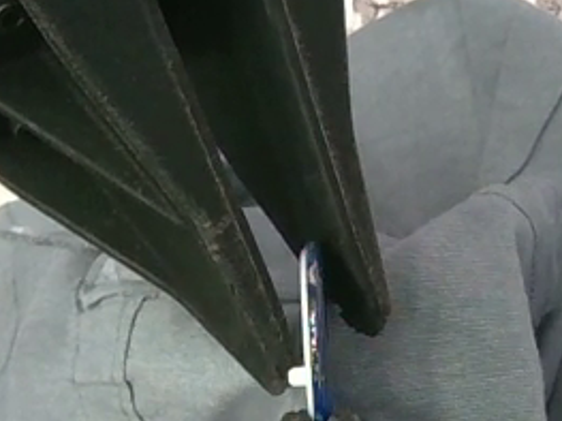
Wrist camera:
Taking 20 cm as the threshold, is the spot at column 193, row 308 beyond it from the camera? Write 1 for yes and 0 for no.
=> 0
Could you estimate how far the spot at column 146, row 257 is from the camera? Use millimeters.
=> ~169 mm
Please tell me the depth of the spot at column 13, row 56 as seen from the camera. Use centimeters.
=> ~16.0 cm
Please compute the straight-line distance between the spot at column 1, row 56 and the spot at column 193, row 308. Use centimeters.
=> ~5.7 cm
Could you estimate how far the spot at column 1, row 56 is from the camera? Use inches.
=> ~6.2 in
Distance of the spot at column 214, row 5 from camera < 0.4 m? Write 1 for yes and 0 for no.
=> 1
